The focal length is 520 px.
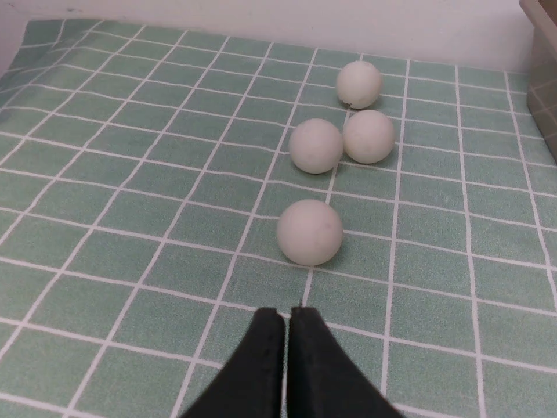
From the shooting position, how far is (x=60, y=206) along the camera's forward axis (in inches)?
14.02

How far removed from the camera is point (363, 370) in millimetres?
274

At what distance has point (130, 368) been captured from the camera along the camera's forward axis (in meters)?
0.268

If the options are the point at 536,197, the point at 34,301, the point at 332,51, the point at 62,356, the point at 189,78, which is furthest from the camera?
the point at 332,51

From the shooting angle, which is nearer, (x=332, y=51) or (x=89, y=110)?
(x=89, y=110)

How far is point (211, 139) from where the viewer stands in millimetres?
426

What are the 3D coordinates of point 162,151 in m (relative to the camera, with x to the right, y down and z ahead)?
(-0.091, -0.045, 0.409)

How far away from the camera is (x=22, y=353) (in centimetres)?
27.1

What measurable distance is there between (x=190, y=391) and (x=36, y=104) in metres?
0.310

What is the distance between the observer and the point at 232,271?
1.051ft

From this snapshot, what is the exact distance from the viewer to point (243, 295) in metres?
0.307

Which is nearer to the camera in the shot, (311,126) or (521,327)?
(521,327)

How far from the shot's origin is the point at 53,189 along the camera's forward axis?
36.9cm

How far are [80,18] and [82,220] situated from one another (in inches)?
13.65

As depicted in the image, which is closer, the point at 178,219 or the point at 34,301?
the point at 34,301

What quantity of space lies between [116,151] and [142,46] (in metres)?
0.184

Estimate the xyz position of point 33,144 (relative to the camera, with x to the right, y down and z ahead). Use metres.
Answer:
(-0.189, -0.050, 0.407)

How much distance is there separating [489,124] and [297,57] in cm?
20.1

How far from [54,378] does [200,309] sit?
0.081 m

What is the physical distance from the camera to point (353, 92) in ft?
1.471

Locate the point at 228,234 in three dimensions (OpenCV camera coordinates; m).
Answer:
(-0.033, 0.017, 0.344)

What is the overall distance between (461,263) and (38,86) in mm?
388

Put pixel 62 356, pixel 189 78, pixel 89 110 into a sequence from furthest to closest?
pixel 189 78, pixel 89 110, pixel 62 356
